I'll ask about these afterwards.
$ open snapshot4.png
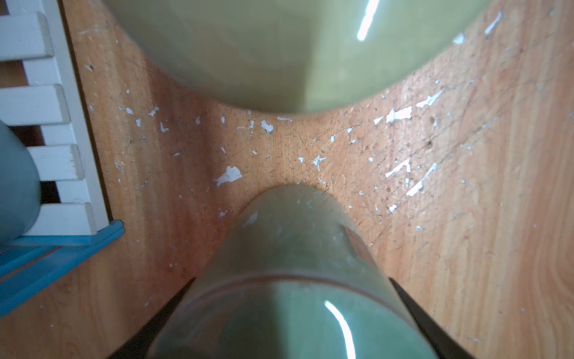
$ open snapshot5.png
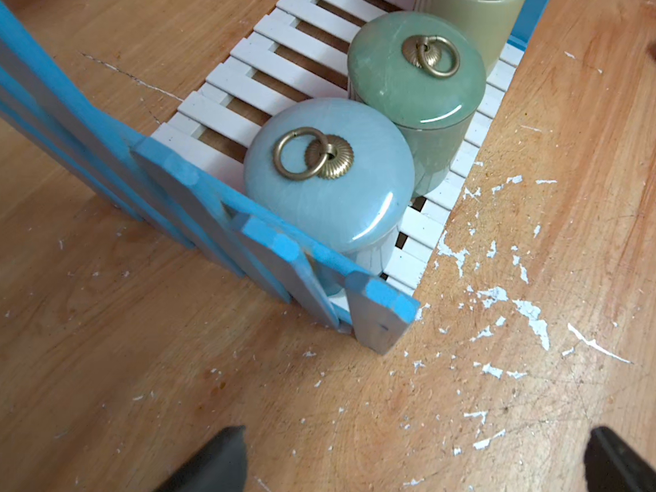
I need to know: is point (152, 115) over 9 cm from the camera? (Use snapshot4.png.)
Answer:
Yes
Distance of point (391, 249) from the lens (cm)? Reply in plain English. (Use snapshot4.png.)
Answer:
Approximately 13.0 cm.
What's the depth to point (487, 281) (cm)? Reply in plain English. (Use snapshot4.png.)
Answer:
Around 12.9 cm.
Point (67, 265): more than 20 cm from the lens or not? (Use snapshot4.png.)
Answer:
No
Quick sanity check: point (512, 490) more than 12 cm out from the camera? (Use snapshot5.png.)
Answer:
Yes
